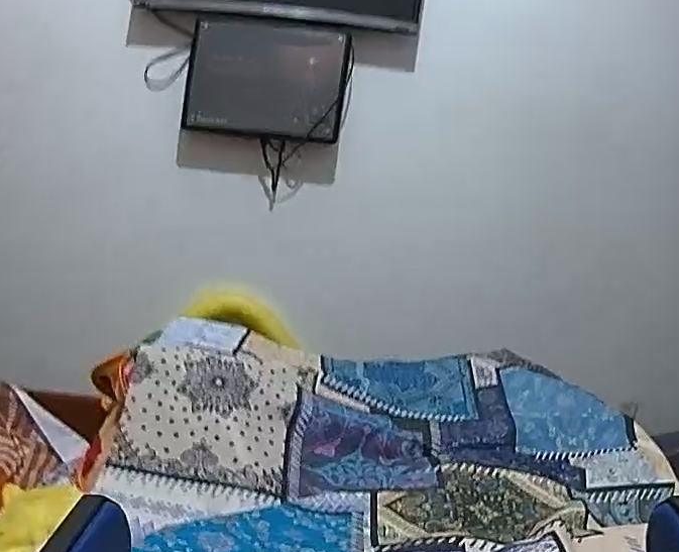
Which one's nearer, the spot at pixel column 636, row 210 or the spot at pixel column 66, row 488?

The spot at pixel column 66, row 488.

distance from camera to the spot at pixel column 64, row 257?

5.3 feet.

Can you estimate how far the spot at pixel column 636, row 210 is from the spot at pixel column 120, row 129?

4.9 feet.

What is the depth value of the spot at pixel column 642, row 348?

6.0 feet.

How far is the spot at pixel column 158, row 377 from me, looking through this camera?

2.6 feet.

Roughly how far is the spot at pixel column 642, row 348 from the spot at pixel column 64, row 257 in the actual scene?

5.8 feet.

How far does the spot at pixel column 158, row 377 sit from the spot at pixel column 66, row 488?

0.7 feet.

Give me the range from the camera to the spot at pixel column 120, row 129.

5.1 feet.

